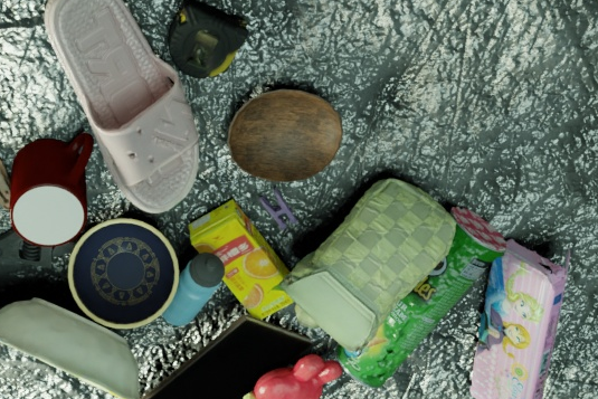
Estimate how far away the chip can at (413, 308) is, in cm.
113.6
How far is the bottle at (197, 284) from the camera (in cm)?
107.7
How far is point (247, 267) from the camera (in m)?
1.074
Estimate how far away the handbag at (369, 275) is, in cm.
107.8
